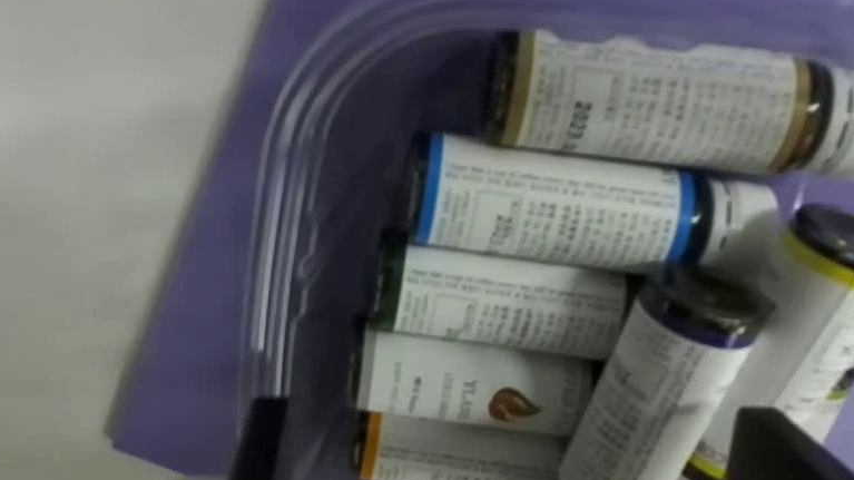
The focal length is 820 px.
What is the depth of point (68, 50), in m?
0.188
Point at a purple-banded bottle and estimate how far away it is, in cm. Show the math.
Location: (651, 414)
Opposite edges: (593, 395), (691, 451)
Span in pixels = sqrt((691 - 593)^2 + (451 - 395)^2) = 113 px
Real span ≈ 2.3 cm
Depth = focal length * real span / span in pixels = 820 * 2.3 / 113 = 16.7 cm
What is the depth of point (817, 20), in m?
0.168
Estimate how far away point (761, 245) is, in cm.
17.1
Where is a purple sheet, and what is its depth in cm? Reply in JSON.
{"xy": [189, 380], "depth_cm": 23.6}
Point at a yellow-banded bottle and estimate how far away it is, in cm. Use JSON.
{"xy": [807, 336], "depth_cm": 16.1}
